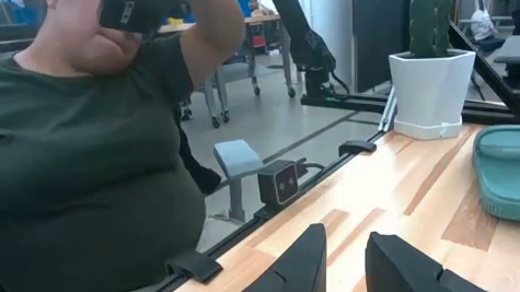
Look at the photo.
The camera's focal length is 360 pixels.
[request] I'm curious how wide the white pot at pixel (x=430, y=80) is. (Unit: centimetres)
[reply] Close to 11.7 cm.
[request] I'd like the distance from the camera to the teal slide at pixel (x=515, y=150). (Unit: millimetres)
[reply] It's roughly 503 mm from the lens.
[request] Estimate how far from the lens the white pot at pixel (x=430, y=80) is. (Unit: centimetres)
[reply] Somewhere near 58.5 cm.
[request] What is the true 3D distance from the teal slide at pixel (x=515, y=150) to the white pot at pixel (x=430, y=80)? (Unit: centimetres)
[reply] 17.3 cm
